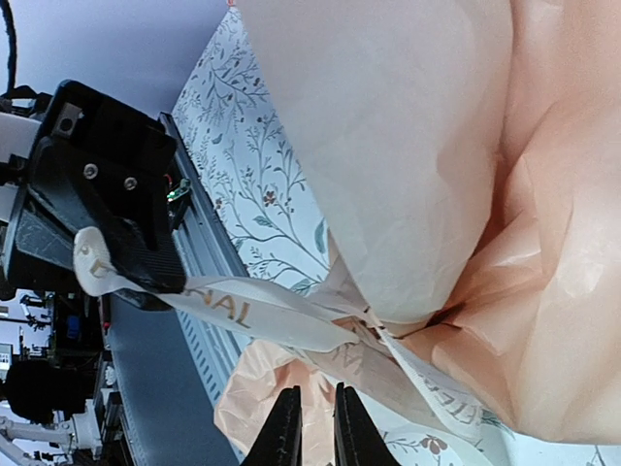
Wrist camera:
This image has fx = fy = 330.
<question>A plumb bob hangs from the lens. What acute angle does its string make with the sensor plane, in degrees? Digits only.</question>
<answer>46</answer>
